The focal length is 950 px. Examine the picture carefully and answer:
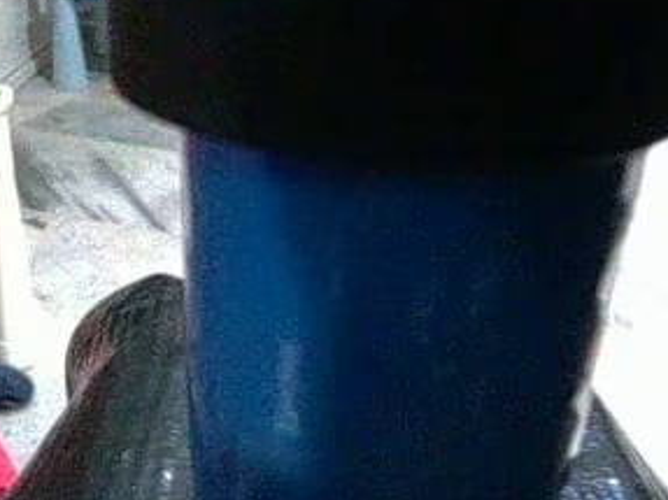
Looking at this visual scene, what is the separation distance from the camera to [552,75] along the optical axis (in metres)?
0.047

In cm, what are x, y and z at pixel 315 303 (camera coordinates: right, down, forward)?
(-0.1, 0.3, 5.1)

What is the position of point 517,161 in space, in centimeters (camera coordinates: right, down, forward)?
(0.9, -0.4, 4.7)

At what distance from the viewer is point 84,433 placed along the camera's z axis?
6.5cm

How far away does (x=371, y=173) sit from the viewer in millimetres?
49

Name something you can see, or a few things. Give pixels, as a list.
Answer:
- blue broom handle (394, 491)

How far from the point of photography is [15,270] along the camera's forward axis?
1.173 m

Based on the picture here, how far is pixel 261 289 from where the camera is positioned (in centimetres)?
5.2

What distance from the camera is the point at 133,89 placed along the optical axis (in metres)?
0.053

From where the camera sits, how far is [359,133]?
0.047 m

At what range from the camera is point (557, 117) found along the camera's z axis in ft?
0.155

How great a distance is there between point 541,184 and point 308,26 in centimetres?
1.5
